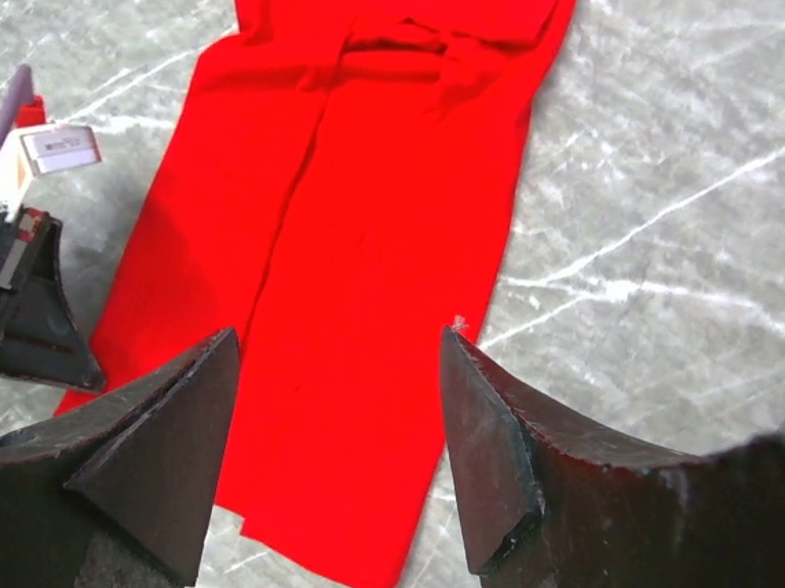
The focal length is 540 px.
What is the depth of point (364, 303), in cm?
36.5
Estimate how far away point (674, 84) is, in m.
0.367
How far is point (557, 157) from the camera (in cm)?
36.9
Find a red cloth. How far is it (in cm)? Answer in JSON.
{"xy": [327, 210], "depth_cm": 37.9}
